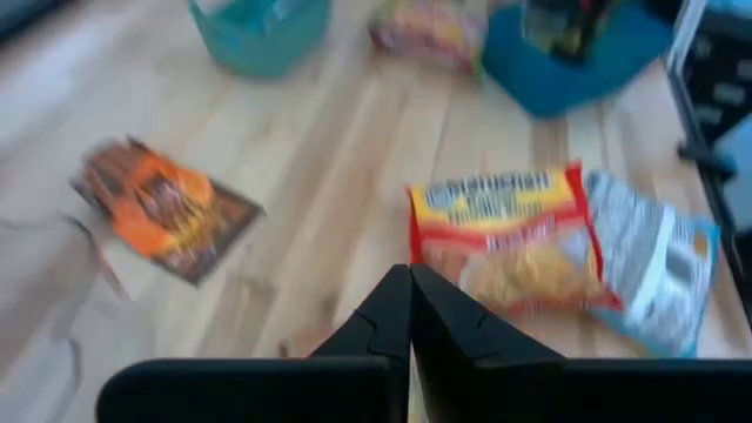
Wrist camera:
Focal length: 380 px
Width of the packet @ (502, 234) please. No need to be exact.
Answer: Best guess: 13 cm.
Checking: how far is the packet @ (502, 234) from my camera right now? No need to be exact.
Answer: It's roughly 27 cm from the lens.
